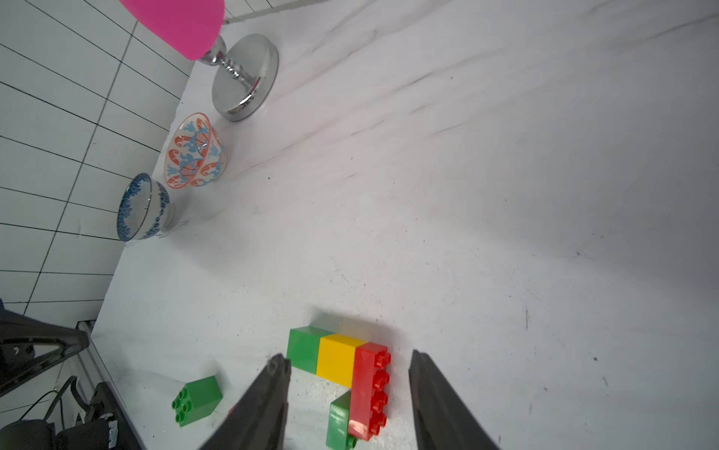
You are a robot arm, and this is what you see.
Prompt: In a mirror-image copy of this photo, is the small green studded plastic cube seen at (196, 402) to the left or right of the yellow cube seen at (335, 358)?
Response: Right

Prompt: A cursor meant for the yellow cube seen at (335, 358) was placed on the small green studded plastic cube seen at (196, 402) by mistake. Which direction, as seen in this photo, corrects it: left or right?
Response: Right

